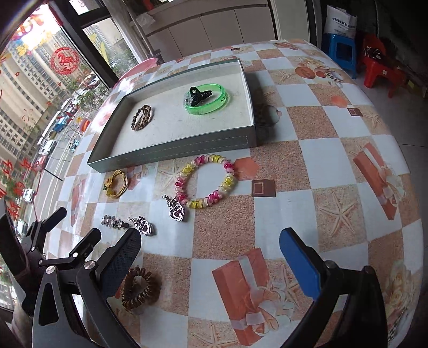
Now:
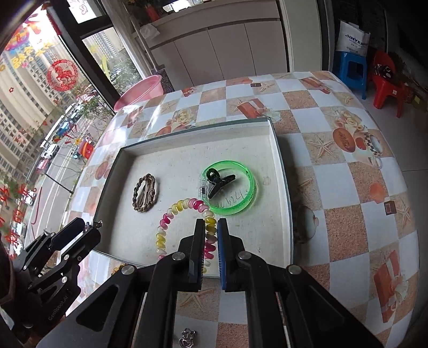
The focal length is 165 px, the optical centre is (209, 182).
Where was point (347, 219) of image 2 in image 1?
[309, 113]
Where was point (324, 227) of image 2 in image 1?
[287, 117]
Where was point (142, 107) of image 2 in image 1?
[142, 74]
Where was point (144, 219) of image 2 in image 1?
[140, 134]
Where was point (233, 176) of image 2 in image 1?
[210, 91]
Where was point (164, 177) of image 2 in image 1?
[158, 107]
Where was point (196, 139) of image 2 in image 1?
[184, 80]
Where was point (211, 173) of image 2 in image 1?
[193, 90]
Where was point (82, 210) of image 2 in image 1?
[85, 151]
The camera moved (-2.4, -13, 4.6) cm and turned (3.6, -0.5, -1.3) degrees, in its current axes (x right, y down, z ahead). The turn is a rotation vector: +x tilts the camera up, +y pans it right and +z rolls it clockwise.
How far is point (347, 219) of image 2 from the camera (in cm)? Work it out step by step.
Same point in image 1: (309, 113)
Lens distortion: too large to triangulate
Depth ≈ 14.8 cm
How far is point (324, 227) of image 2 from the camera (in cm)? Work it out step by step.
Same point in image 1: (287, 117)
Lens distortion: too large to triangulate
Depth ≈ 15.6 cm
